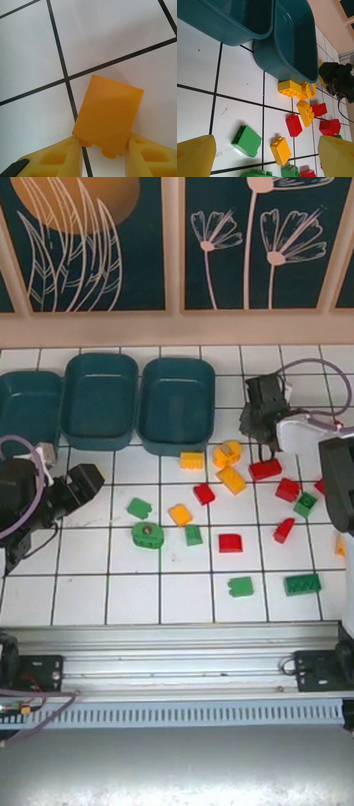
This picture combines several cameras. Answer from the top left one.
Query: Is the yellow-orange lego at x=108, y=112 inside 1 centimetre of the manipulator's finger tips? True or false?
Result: false
